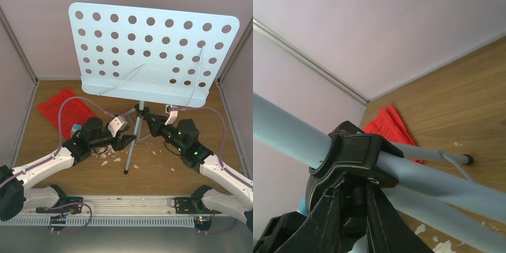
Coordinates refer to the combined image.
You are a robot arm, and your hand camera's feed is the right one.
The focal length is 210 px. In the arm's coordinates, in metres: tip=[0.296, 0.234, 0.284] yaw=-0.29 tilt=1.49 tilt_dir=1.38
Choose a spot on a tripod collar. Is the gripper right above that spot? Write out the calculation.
Tripod collar: pixel (357, 153)
Where the gripper would land: (353, 198)
Error right in the image ≈ 0.016 m
Error up in the image ≈ 0.008 m
Image right, in the arm's axes = (cos(yaw), sin(yaw)) = (cos(-0.29), sin(-0.29)) = (0.958, -0.286)
Image up, in the arm's axes = (-sin(yaw), cos(yaw)) = (0.286, 0.958)
Move = error right × image right + error up × image up = 0.016 × (0.958, -0.286) + 0.008 × (0.286, 0.958) = (0.018, 0.003) m
New position = tip + move = (0.296, 0.234) + (0.018, 0.003) = (0.314, 0.237) m
Distance to move = √(0.018² + 0.003²) = 0.018 m
Lined up (within 0.02 m)? 0.018 < 0.02, so yes
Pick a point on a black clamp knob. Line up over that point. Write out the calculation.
Black clamp knob: pixel (352, 208)
Where the gripper would land: (353, 198)
Error right in the image ≈ 0.002 m
Error up in the image ≈ -0.008 m
Image right, in the arm's axes = (cos(yaw), sin(yaw)) = (cos(-0.29), sin(-0.29)) = (0.958, -0.286)
Image up, in the arm's axes = (-sin(yaw), cos(yaw)) = (0.286, 0.958)
Move = error right × image right + error up × image up = 0.002 × (0.958, -0.286) + (-0.008) × (0.286, 0.958) = (0.000, -0.008) m
New position = tip + move = (0.296, 0.234) + (0.000, -0.008) = (0.296, 0.226) m
Distance to move = √(0.000² + (-0.008)²) = 0.008 m
Lined up before the move (within 0.02 m)? 0.008 < 0.02, so yes
